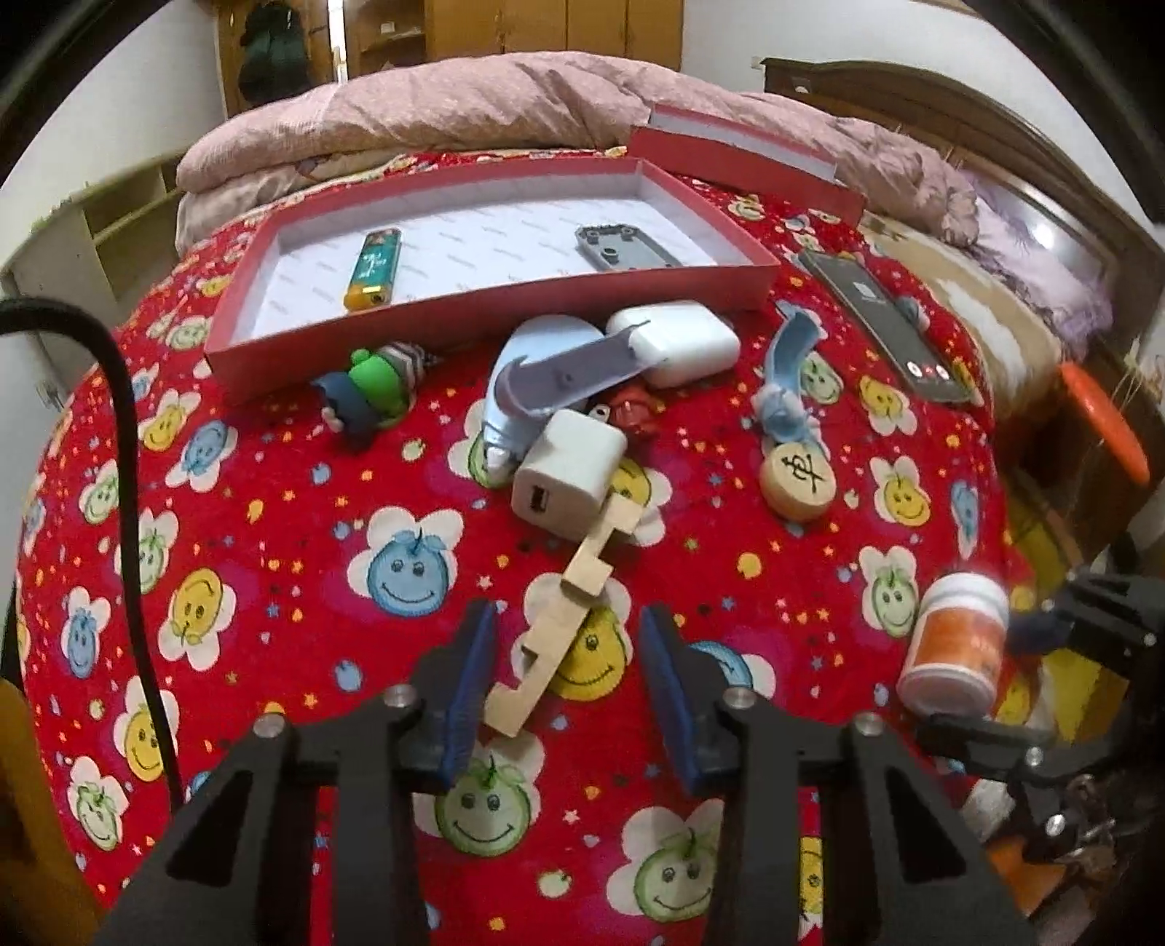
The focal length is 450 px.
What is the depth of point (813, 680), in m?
0.117
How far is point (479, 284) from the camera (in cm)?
20.8
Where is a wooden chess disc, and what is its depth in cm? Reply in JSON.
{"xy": [796, 474], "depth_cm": 14.9}
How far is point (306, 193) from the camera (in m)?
0.415
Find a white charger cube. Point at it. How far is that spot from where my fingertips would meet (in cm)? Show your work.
Where the fingertips would meet: at (563, 613), depth ≈ 13.1 cm
White charger cube: at (569, 474), depth ≈ 12.3 cm
Ahead = object depth - fingertip depth = 12.3 - 13.1 = -0.8 cm
Right of the fingertips ≈ 0.2 cm
Down from the fingertips ≈ -4.1 cm
Distance = √(ahead² + right² + down²) = √((-0.8)² + 0.2² + (-4.1)²) = 4.2 cm
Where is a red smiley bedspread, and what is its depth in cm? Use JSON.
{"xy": [292, 510], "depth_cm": 13.8}
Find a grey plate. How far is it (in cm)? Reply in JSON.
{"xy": [622, 248], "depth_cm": 23.0}
